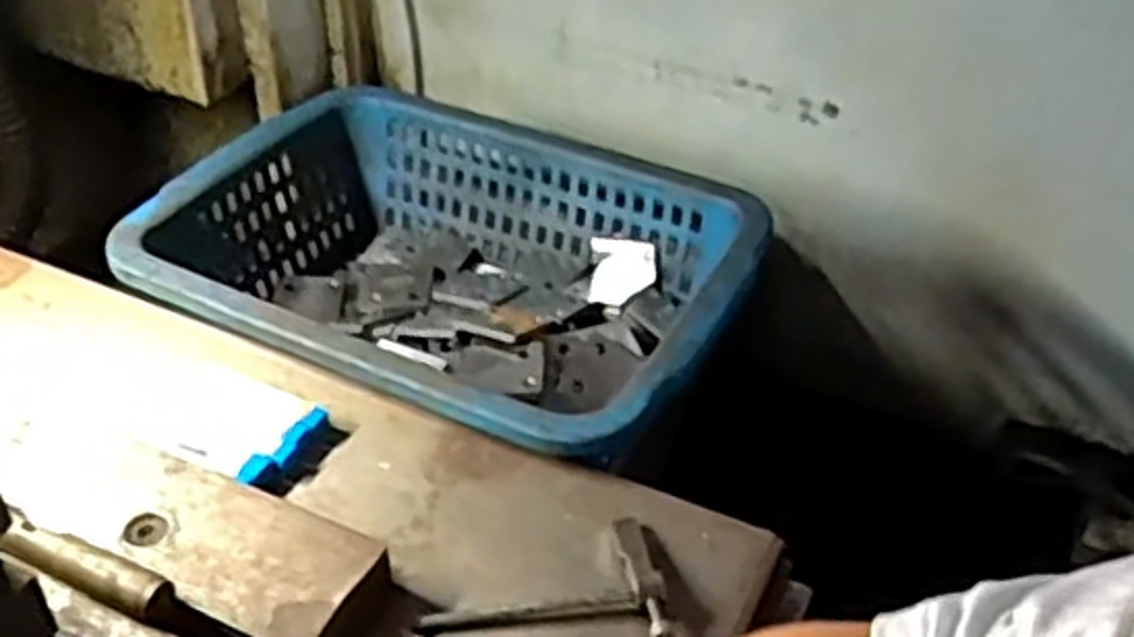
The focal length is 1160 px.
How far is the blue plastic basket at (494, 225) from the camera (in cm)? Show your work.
Opposite edges: (183, 170), (712, 346)
Real span ~ 34.2 cm
Span in the image = sqrt((712 - 183)**2 + (346 - 170)**2) = 558 px
Distance from the camera = focal length * real span / span in the image = 1160 * 34.2 / 558 = 71.1 cm
